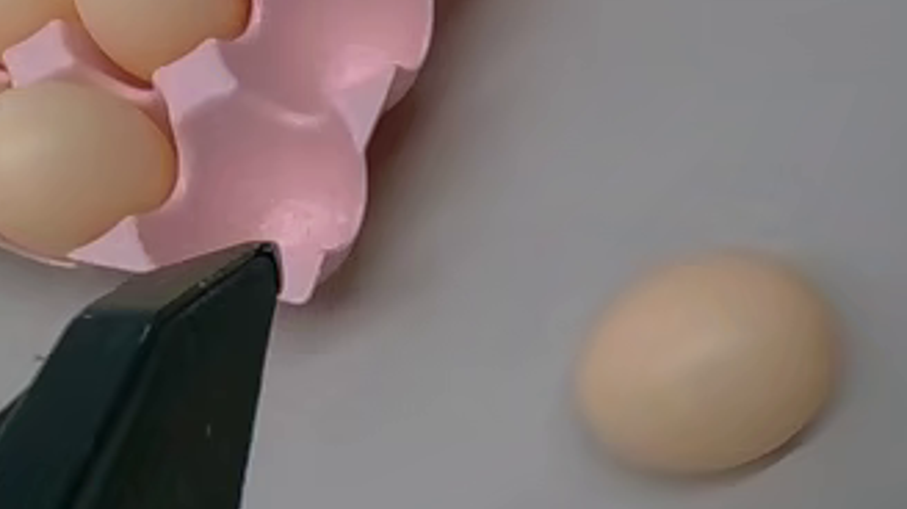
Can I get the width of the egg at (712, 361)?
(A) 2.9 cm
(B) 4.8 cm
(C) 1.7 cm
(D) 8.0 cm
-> (B) 4.8 cm
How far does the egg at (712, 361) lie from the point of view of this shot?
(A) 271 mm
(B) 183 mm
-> (B) 183 mm
